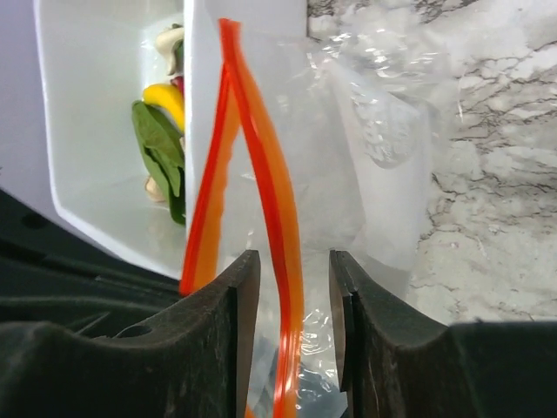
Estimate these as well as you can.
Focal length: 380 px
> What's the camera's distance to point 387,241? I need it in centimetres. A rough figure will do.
33
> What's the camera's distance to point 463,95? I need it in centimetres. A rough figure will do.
27
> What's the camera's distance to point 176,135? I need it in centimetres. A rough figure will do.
55
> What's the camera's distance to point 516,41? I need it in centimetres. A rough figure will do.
24
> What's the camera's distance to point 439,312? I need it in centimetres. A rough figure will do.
30
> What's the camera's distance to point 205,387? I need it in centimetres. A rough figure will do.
7
